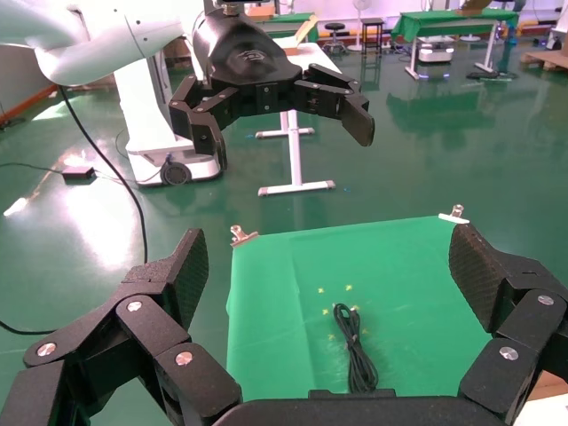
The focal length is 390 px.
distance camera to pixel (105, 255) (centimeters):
95
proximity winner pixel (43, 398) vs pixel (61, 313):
pixel (43, 398)
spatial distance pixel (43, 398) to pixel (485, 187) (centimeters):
124
